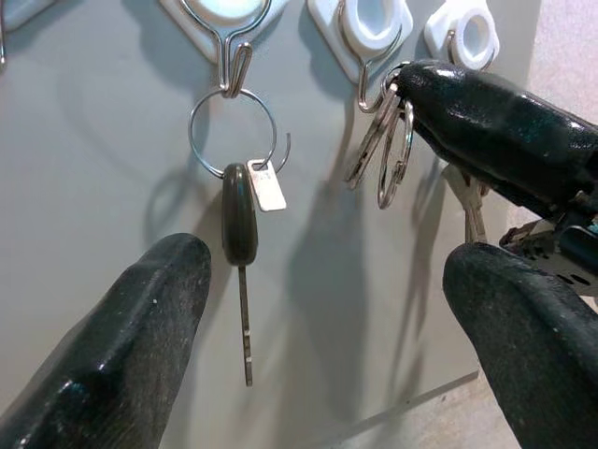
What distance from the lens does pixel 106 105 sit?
11.3cm

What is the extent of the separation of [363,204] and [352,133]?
0.103 feet

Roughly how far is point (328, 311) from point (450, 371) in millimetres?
110

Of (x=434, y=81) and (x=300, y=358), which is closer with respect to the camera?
(x=434, y=81)

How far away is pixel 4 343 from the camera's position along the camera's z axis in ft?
0.365

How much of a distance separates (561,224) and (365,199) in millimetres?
73

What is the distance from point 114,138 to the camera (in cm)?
11.6

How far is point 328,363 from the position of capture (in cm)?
17.7

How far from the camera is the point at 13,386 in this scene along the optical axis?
114 millimetres

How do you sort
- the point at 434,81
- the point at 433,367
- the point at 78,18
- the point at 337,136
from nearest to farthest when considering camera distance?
the point at 78,18 → the point at 434,81 → the point at 337,136 → the point at 433,367

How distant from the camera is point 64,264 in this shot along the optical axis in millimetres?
115

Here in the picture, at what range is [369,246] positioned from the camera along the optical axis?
0.576 ft

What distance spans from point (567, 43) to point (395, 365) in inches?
8.55

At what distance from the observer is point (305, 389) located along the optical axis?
0.173 metres

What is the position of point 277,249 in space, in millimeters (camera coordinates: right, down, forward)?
(-11, 10, 151)

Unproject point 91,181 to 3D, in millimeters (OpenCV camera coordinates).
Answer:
(-64, -13, 115)

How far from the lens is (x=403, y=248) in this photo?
187mm

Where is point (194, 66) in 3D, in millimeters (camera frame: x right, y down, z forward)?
(-35, -51, 123)

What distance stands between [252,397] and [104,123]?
0.388ft

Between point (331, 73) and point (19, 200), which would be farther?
point (331, 73)

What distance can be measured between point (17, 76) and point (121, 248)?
55 mm

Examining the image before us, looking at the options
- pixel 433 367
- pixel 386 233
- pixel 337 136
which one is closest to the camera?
pixel 337 136
